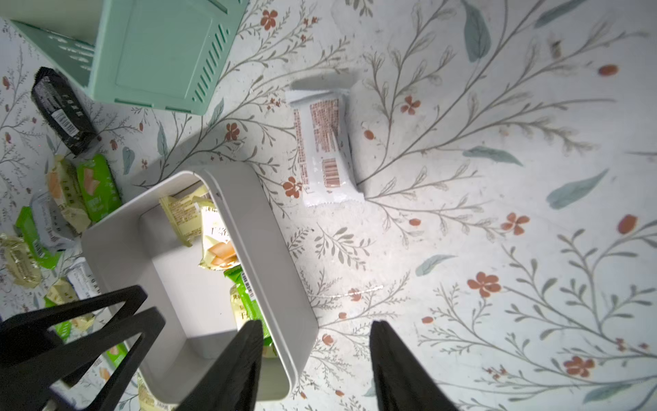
Viewed in portrait after an anticlockwise quarter-turn, does the green packet at <101, 197> lie toward the bottom or top? Answer: Bottom
Which way should the camera pan to bring the storage box at <133, 250> to the middle of the frame: right or left? Answer: Left
In top-left-origin pixel coordinates, is the y of the green packet at <101, 197> minus the y of the black packet at <53, 96> positive or negative? Answer: Positive
After rotating this photo by 180 degrees, is the black packet at <53, 96> to the left or right of the white packet at <318, 106>? Answer: Right
On which side of the green packet at <101, 197>, right or left as the camera sees it, should a brace go so it doesn't tip when the gripper pulls it sideways? Answer: Right
Laying a cloth over one half of the frame, left or right, which half leaves the black packet at <53, 96> covered? Answer: Left
